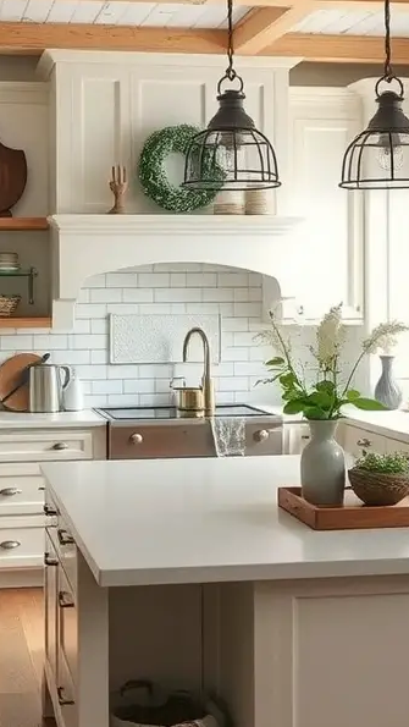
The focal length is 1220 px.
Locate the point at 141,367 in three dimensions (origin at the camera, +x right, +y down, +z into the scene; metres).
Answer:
(-0.34, 0.02, 6.43)

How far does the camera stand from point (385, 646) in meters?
2.95

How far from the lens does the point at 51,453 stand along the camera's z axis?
18.9 feet

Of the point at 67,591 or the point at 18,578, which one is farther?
the point at 18,578

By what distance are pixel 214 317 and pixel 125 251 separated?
2.64 feet

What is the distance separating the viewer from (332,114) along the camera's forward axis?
633 cm

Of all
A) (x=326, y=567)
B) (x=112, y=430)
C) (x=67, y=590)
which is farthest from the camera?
(x=112, y=430)

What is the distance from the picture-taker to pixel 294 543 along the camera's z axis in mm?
2918

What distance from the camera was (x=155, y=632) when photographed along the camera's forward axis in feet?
11.6

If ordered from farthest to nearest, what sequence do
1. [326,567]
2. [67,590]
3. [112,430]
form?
[112,430], [67,590], [326,567]

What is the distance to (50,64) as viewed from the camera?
19.2 ft

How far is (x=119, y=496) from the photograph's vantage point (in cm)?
355

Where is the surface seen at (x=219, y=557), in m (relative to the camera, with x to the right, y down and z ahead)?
(0.03, 0.43, 2.74)

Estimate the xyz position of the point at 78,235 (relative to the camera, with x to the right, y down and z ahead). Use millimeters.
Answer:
(-605, -617, 5841)

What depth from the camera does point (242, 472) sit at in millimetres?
4110

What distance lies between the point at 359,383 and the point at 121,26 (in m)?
2.23

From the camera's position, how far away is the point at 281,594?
113 inches

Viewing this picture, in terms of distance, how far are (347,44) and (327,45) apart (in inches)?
3.9

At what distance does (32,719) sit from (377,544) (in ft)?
5.50

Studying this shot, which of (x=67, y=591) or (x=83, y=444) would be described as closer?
(x=67, y=591)

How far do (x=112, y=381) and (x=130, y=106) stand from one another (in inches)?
56.5

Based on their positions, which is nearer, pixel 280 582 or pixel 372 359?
pixel 280 582

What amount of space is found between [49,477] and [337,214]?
288cm
